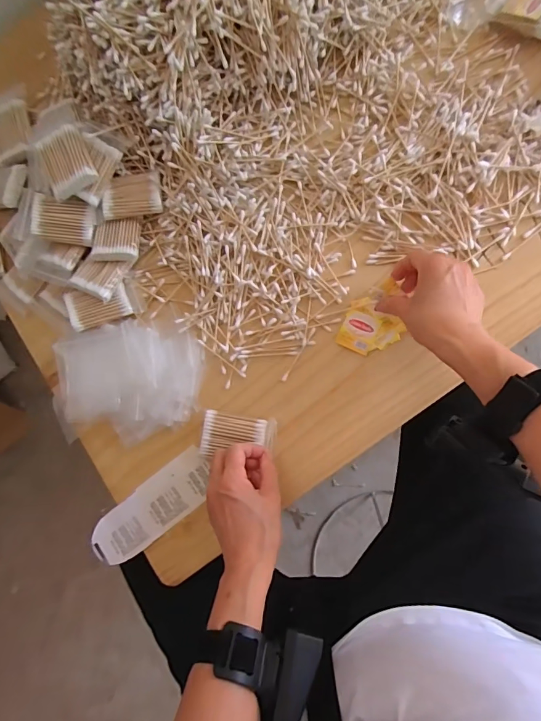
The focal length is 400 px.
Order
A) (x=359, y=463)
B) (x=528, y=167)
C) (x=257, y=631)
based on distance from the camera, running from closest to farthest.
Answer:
(x=257, y=631), (x=528, y=167), (x=359, y=463)

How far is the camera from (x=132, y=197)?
0.480 meters

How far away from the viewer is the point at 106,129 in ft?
1.569

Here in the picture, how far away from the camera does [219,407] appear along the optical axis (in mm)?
468

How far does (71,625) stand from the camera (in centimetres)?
96.6

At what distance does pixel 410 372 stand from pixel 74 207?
43.5 centimetres

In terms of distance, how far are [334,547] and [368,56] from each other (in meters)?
0.866

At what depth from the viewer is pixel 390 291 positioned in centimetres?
42.2

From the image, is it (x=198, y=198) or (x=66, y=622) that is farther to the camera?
(x=66, y=622)

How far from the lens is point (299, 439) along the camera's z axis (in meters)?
0.451

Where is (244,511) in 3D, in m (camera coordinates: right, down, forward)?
(-0.023, 0.138, 0.366)

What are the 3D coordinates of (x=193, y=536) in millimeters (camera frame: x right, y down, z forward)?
(-89, 203, 463)

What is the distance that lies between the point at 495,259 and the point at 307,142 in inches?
9.99

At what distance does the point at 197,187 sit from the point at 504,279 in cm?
35.9

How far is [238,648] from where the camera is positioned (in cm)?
30.1

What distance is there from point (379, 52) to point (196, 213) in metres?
0.282

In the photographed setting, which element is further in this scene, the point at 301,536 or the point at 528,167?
the point at 301,536

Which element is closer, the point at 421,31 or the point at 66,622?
the point at 421,31

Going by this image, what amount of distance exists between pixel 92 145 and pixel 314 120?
0.263 m

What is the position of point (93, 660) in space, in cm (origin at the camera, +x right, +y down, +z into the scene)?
(-43.5, 73.6, 98.4)

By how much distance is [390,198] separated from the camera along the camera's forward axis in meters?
0.450

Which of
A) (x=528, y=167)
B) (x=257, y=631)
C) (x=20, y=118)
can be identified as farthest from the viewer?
(x=20, y=118)

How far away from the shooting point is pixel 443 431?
0.330 m
